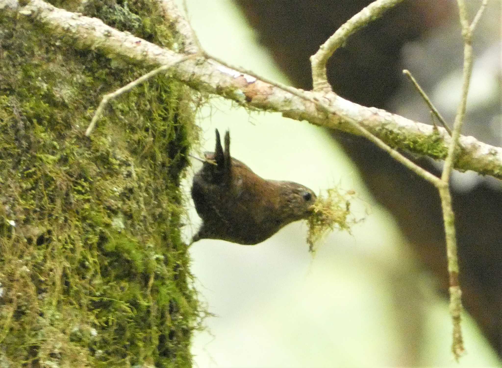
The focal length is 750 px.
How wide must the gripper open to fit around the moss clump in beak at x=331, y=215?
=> 32 mm
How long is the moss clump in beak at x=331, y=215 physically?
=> 47 mm
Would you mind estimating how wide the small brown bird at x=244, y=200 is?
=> 48 mm
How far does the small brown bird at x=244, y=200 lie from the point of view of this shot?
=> 486 mm
